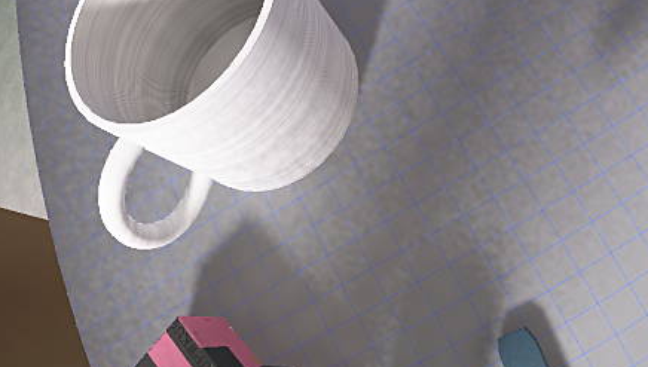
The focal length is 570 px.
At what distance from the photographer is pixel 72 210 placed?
29.3 cm

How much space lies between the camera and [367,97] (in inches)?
9.58

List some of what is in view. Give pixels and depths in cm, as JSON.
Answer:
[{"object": "USB stick", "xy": [520, 360], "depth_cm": 18.8}, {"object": "mug", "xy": [185, 40], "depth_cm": 26.0}]

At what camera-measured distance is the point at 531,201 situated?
208 mm

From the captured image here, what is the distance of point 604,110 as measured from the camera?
8.07 inches

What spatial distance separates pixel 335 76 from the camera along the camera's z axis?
0.220 metres

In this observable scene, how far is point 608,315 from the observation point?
0.188m

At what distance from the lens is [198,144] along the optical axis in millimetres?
190
